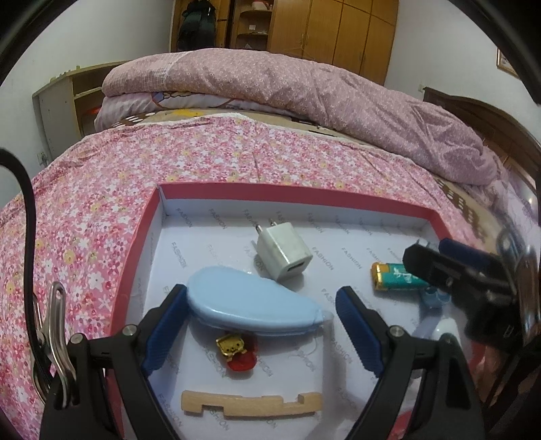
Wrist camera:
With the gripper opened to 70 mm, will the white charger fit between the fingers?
Yes.
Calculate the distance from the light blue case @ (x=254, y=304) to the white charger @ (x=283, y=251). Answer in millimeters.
37 mm.
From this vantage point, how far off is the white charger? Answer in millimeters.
123 mm.
